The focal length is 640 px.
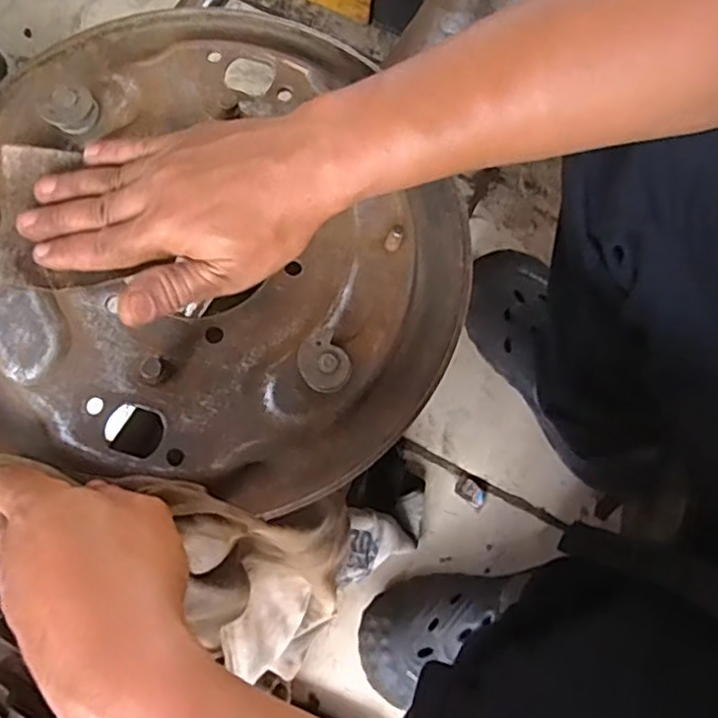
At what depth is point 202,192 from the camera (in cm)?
30.1

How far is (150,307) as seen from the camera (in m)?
0.300

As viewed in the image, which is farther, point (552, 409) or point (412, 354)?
point (552, 409)

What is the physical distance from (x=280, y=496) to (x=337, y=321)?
0.097 metres

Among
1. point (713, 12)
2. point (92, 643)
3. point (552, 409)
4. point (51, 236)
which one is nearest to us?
point (92, 643)

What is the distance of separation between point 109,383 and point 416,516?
41.8cm

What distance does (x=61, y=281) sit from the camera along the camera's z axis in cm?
33.7

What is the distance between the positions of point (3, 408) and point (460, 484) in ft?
1.561

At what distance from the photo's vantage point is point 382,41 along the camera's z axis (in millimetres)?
768

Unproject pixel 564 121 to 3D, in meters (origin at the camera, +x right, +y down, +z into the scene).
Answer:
(0.093, -0.108, 0.291)

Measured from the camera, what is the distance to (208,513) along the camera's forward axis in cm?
32.1

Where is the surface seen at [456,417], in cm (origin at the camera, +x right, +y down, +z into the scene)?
(10.3, 6.1, 71.1)

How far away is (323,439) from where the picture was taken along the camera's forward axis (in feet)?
1.148

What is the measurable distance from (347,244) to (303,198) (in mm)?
62

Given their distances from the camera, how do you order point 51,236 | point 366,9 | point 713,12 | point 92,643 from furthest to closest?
point 366,9, point 51,236, point 713,12, point 92,643

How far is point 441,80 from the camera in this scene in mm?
283

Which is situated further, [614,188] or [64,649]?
[614,188]

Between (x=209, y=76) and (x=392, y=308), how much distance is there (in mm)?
181

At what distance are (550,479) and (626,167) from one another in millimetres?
426

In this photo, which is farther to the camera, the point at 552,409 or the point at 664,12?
the point at 552,409

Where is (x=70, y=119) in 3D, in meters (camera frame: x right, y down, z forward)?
(-0.163, -0.135, 0.342)

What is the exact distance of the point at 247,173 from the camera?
301 mm

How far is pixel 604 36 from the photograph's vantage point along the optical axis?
10.30 inches
